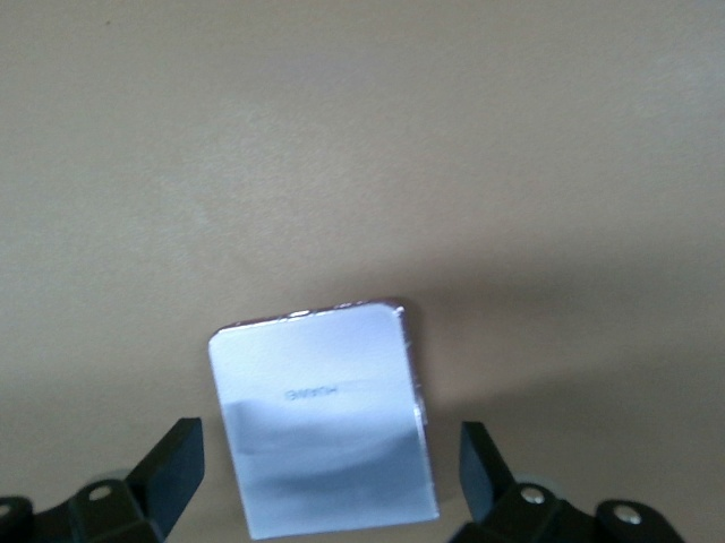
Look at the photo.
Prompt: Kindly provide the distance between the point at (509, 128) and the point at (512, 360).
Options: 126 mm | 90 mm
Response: 90 mm

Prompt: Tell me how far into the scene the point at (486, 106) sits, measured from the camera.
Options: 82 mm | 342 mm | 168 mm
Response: 168 mm

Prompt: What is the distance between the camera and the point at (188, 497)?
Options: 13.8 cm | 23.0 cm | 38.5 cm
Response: 13.8 cm

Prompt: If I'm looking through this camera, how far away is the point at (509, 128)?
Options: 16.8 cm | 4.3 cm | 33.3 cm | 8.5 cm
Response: 16.8 cm

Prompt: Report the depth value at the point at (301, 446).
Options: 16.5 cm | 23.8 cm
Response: 16.5 cm

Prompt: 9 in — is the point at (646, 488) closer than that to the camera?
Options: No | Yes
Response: Yes

